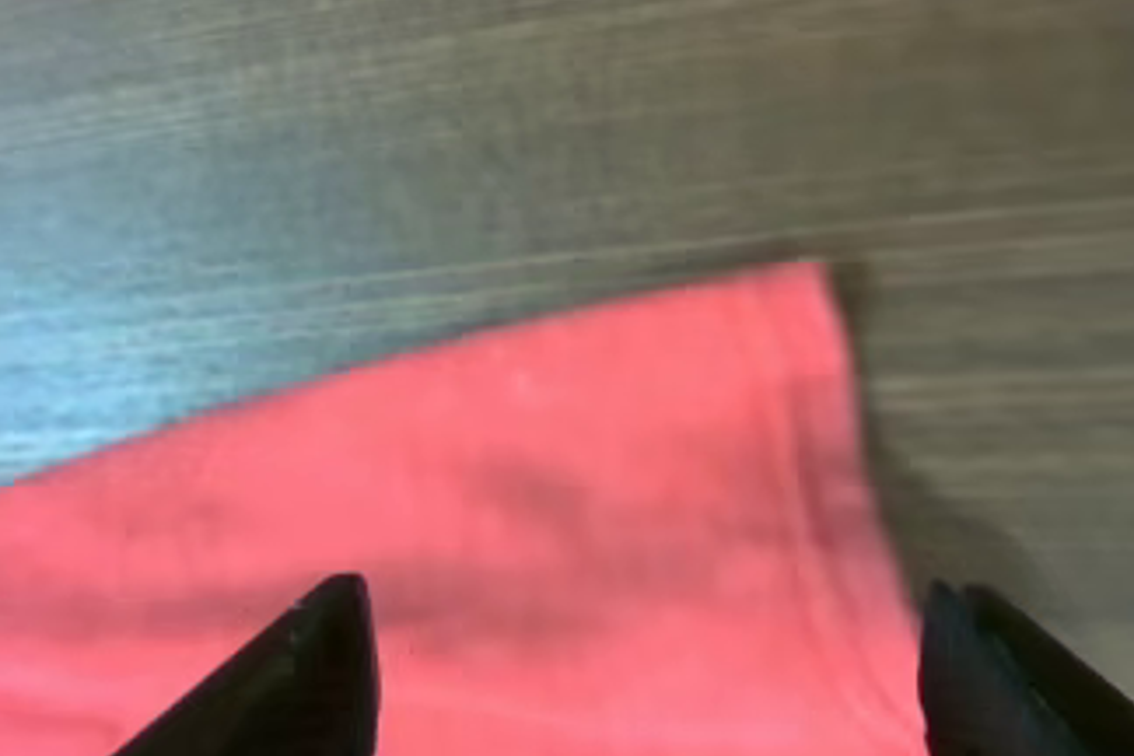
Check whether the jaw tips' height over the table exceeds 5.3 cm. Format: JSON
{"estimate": true}
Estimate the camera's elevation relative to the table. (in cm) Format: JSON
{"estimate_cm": 19.6}
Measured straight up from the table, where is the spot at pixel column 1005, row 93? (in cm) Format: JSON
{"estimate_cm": 0.0}
